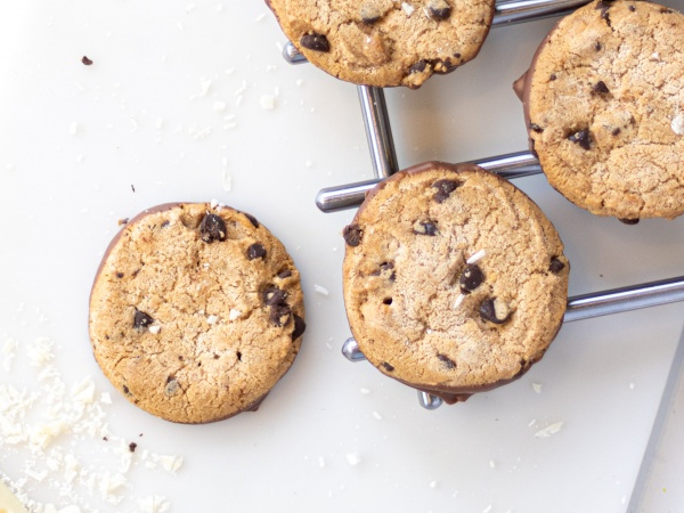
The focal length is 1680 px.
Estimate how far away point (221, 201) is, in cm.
52.7
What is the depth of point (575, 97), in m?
0.494
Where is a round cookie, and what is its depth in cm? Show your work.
Position in the image: (453, 278)
Edge pixels: (397, 173), (507, 381)
Apparent span = √((507 - 397)² + (381 - 173)²) = 235 px
Physical span ≈ 6.9 cm
Distance = focal length × physical span / apparent span = 1680 × 6.9 / 235 = 49.3 cm
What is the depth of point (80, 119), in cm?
52.9
